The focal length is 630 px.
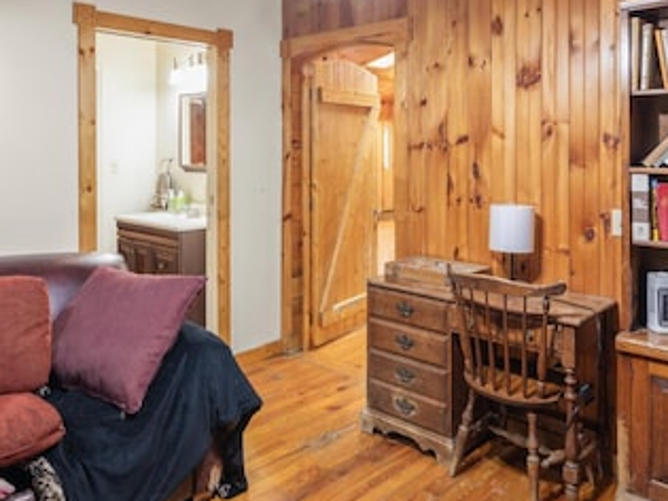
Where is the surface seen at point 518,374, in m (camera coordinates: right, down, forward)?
(0.80, 0.52, 2.86)

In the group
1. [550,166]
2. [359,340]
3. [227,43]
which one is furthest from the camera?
[359,340]

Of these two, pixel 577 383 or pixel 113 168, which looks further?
pixel 113 168

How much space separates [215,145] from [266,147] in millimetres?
402

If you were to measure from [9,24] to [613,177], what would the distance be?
9.46ft

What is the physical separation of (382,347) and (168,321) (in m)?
1.14

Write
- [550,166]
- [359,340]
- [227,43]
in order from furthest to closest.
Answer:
1. [359,340]
2. [227,43]
3. [550,166]

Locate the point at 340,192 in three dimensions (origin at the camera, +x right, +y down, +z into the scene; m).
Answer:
(0.04, -0.44, 4.59)

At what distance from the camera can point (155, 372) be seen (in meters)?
2.43

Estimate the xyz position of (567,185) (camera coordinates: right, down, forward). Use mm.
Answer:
(1072, -310, 2928)

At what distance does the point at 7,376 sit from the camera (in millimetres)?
2415

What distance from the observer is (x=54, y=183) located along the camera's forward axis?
317 cm

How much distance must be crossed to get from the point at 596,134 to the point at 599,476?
1.46 m

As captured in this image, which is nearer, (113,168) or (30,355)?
(30,355)

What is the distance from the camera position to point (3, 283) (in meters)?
2.54

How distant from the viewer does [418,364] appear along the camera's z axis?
9.91 ft

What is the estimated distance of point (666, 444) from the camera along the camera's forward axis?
240cm

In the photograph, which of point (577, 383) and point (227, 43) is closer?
point (577, 383)

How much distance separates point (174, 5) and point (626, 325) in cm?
285

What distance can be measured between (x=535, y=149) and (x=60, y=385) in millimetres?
2320

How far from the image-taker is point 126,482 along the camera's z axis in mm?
2259

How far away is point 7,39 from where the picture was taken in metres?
2.89

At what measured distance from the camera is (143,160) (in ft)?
17.5
